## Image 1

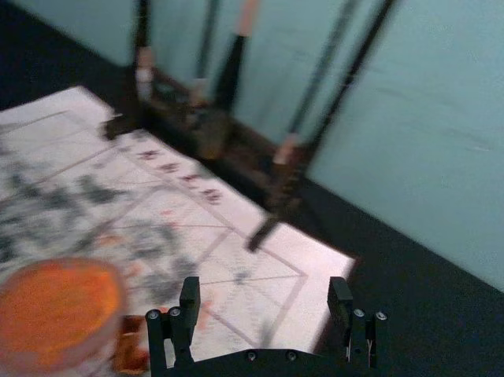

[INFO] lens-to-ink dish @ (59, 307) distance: 24.9 cm
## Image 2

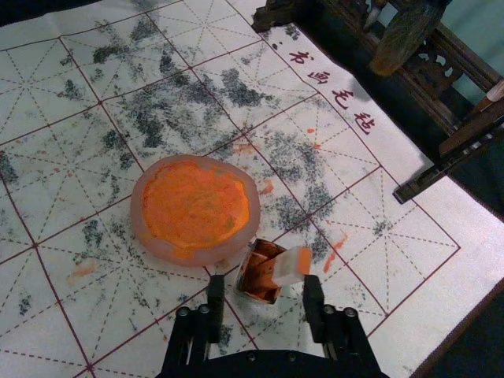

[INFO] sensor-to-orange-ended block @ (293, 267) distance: 18.1 cm
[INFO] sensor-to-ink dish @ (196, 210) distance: 24.5 cm
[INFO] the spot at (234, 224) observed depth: 24.4 cm
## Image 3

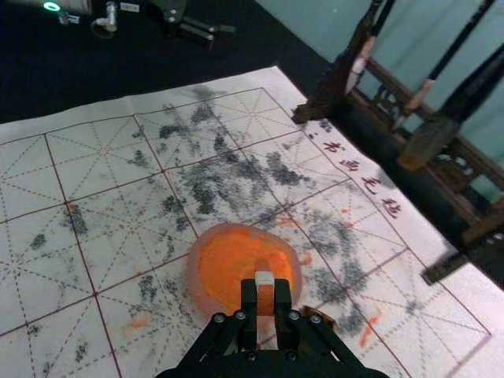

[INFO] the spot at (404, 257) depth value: 32.1 cm
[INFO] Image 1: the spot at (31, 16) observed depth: 60.3 cm
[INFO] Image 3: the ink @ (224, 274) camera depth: 26.4 cm
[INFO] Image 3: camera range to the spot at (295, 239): 31.2 cm
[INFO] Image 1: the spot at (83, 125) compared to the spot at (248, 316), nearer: the spot at (248, 316)
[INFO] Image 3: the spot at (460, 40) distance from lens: 25.9 cm
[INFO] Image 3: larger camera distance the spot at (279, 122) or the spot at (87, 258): the spot at (279, 122)
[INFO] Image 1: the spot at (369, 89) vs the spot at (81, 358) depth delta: 13.2 cm
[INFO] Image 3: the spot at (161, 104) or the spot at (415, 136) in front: the spot at (415, 136)
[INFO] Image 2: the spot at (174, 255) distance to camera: 23.0 cm
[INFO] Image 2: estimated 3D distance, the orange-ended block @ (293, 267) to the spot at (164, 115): 19.7 cm
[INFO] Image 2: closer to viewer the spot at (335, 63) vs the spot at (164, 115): the spot at (164, 115)
